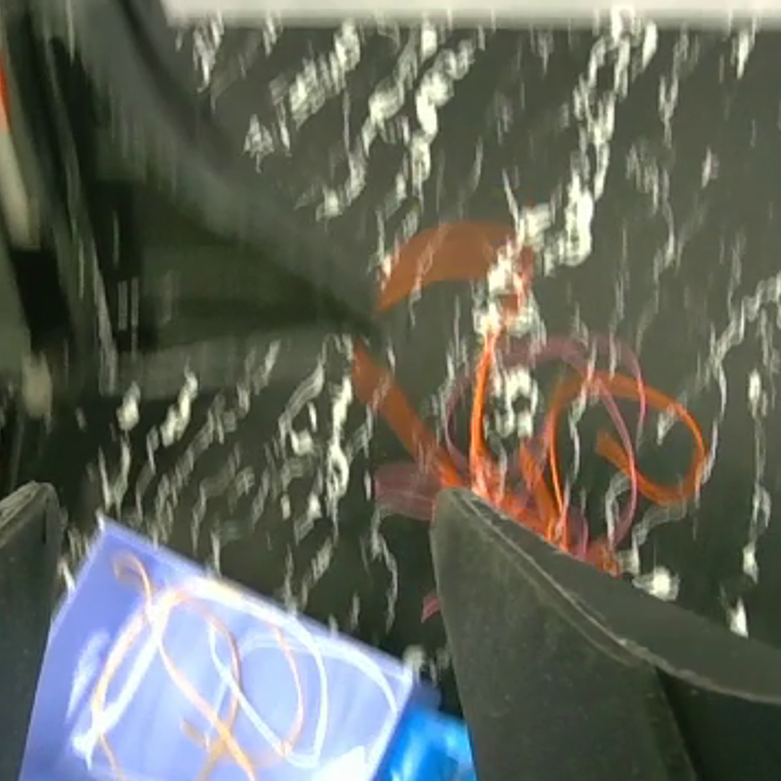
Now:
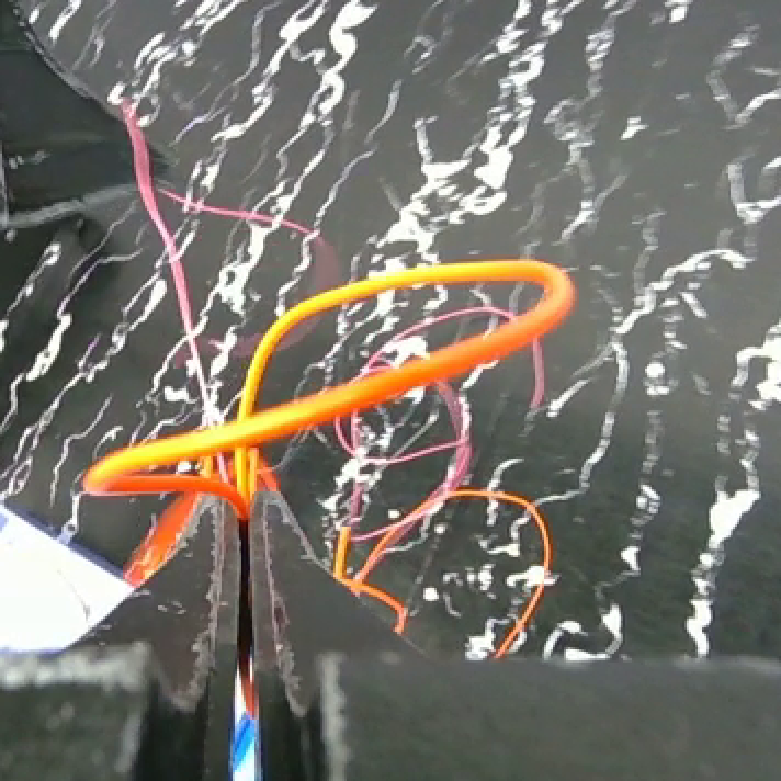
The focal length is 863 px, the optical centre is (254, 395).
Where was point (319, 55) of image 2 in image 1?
[407, 133]
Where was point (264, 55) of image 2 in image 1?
[355, 139]
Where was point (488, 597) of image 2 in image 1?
hidden
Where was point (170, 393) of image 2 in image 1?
[296, 442]
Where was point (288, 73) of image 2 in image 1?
[380, 153]
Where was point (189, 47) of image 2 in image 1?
[288, 140]
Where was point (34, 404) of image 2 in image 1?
[170, 467]
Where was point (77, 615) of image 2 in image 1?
[226, 650]
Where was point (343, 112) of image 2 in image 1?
[434, 179]
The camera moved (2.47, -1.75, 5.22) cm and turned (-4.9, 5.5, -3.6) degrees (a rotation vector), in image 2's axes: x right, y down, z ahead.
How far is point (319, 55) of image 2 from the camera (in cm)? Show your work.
Match in image 1: (407, 133)
Lens distortion: small
With the camera's turn undone = (407, 133) rotated by (4.9, -5.5, 3.6) degrees = (345, 62)
Shift in x = 345 − 319 = 26 px
Pixels from centre = 345 − 254 = 91 px
Depth = (focal length × move right − pixels from centre × move ahead) / shift = (863 × 2.47 − 91 × 5.22) / 26 = (2131.61 − 475.02) / 26 = 1656.59 / 26 = 63.7 cm
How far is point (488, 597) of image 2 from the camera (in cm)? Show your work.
Match in image 1: hidden, so can't triangulate
Depth ≈ 45.0 cm
